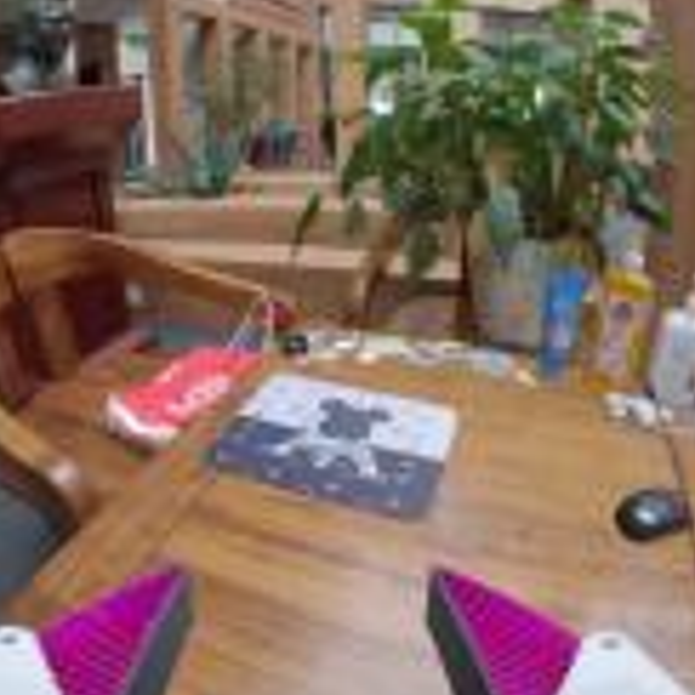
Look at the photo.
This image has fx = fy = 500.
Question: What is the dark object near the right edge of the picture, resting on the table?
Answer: A computer mouse

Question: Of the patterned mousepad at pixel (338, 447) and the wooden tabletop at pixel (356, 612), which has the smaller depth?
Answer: Checking the patterned mousepad at pixel (338, 447) against the wooden tabletop at pixel (356, 612), the one with less depth is the wooden tabletop.

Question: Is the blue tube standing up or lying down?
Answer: The blue tube is standing upright.

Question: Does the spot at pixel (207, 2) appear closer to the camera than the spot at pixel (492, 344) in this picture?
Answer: No

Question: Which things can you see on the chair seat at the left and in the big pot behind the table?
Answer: A red and white bag, a leafy green plant

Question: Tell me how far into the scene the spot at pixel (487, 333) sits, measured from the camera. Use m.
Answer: The spot at pixel (487, 333) lies at roughly 1.201m from the camera.

